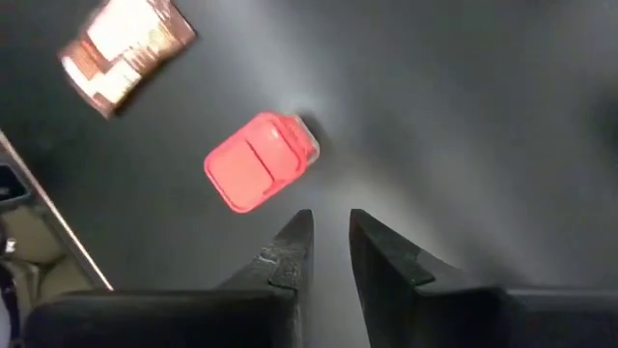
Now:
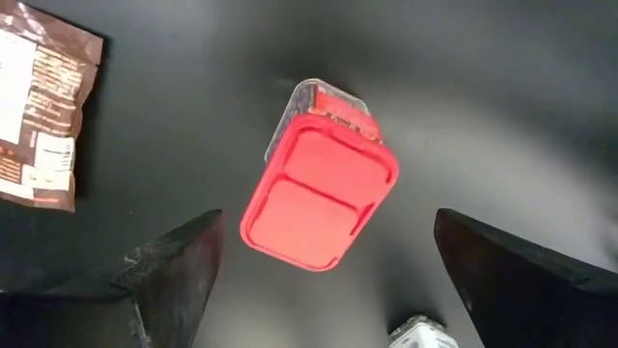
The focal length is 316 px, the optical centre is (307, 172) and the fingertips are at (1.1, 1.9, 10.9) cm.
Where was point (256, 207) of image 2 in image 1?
[222, 149]
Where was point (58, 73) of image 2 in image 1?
[159, 37]
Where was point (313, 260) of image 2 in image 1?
[234, 198]
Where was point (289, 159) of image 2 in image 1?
[253, 132]
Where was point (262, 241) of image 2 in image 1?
[213, 171]
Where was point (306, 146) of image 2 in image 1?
[265, 129]
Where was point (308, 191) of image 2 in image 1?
[253, 154]
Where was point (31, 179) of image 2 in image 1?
[99, 84]
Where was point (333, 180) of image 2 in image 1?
[269, 155]
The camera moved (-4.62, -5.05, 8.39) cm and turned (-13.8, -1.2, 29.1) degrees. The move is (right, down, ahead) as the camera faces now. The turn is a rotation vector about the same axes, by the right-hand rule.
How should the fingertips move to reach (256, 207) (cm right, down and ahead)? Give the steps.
In image 1: (222, 149)
Lens distortion: small
Corrected for the turn = (222, 149) rotated by (13.8, 1.2, -29.1) degrees = (207, 118)
Shift in y = 118 - 207 = -89 px
Pixels from centre = 118 - 172 = -54 px
Depth = (focal length * move down - pixels from centre * move ahead) / shift = (316 * (-5.05) - (-54) * 8.39) / (-89) = (-1595.8 - (-453.06)) / (-89) = -1142.74 / (-89) = 12.8 cm
Right of the camera = (x - centre x) * depth / focal length = (256 - 307) * 12.8 / 316 = -2.1 cm
Down from the camera = (y - centre y) * depth / focal length = (207 - 172) * 12.8 / 316 = 1.4 cm
Offset = (right, down, depth) - fingertips = (-2.1, 1.4, 12.8) - (1.1, 1.9, 10.9) = (-3.2, -0.5, 1.9) cm
Would closing now pinch that exact spot? no
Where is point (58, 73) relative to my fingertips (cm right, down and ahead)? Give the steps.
In image 1: (159, 37)
Lens distortion: small
Corrected for the turn = (159, 37) rotated by (13.8, 1.2, -29.1) degrees = (80, 44)
Shift in y = 44 - 73 = -29 px
Pixels from centre = 44 - 172 = -128 px
Depth = (focal length * move down - pixels from centre * move ahead) / shift = (316 * (-5.05) - (-128) * 8.39) / (-29) = (-1595.8 - (-1073.92)) / (-29) = -521.88 / (-29) = 18.0 cm
Right of the camera: about -14.4 cm
Down from the camera: about -5.7 cm
Offset = (right, down, depth) - fingertips = (-14.4, -5.7, 18.0) - (1.1, 1.9, 10.9) = (-15.5, -7.6, 7.1) cm
Would closing now pinch that exact spot? no
